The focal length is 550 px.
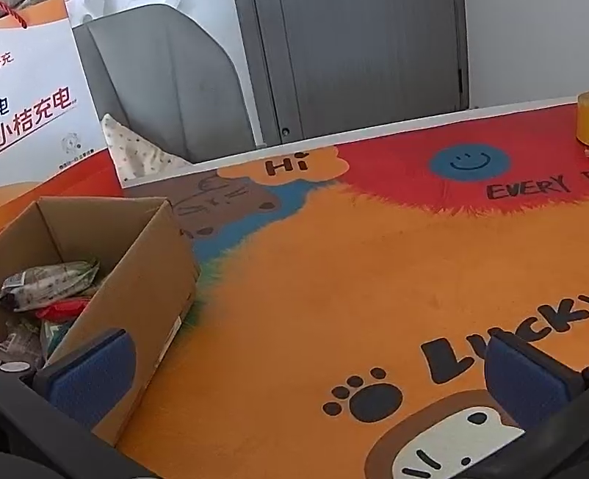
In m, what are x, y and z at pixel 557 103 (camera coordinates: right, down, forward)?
(0.372, -0.189, 0.697)

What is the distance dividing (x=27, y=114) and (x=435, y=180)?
0.445 m

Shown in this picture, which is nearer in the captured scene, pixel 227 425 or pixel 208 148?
pixel 227 425

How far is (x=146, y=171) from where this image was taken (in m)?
1.045

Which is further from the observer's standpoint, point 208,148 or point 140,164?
point 208,148

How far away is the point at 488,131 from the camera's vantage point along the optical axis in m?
0.653

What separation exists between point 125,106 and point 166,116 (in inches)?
3.49

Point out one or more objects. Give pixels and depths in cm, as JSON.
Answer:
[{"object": "box", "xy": [137, 297], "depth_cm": 37.6}, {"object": "grey chair", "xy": [165, 84], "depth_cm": 107.0}]

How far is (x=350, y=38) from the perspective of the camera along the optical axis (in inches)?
78.45

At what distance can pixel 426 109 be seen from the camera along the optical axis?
7.151 ft

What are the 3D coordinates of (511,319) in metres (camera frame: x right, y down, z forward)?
(0.166, 0.063, 0.396)

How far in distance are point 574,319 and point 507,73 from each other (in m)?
1.559

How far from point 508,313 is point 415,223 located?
14.8cm

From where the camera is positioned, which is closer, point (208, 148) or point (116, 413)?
point (116, 413)

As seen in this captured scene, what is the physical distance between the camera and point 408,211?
542mm

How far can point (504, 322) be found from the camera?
39.5 centimetres

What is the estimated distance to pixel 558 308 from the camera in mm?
394

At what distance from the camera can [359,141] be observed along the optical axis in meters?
0.688
